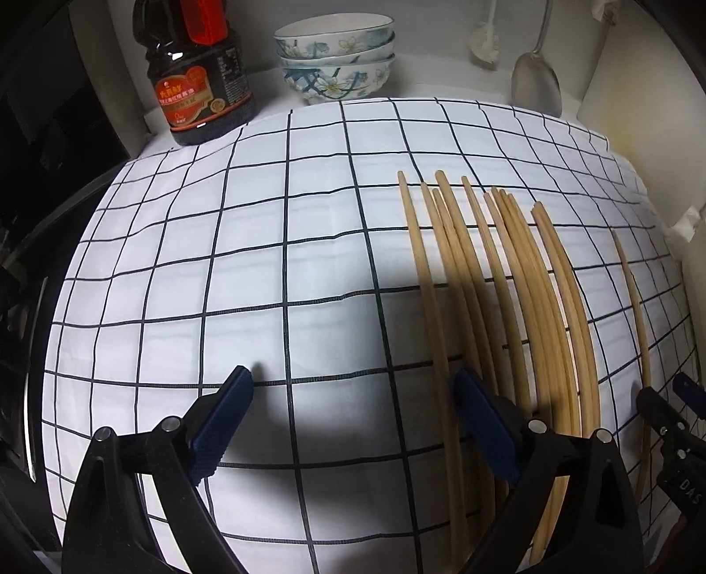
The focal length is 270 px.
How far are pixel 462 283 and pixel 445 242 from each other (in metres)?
0.027

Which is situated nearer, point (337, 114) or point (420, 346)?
point (420, 346)

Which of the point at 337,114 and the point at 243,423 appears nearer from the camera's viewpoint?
the point at 243,423

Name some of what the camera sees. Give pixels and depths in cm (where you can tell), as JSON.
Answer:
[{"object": "white checked cloth", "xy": [265, 265], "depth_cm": 14.4}, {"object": "metal spatula", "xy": [536, 84]}, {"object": "dark sauce bottle", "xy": [199, 84]}]

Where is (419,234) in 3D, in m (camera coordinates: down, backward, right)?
(-0.035, -0.151, 0.039)

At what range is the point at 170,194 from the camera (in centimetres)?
17.6

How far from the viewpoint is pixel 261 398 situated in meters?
0.112

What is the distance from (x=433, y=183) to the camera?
0.173 m

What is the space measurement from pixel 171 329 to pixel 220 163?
0.454 feet

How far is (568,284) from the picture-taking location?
0.134m

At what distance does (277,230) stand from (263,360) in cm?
7.8

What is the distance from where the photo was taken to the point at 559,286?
5.30 inches

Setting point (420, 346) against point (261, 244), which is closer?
point (420, 346)

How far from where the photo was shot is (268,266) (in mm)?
144

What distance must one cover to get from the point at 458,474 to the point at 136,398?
170 mm

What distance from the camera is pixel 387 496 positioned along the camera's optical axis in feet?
0.298

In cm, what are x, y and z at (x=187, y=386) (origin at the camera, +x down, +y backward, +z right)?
(4.6, -11.3, -8.4)

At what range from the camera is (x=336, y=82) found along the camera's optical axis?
185 mm
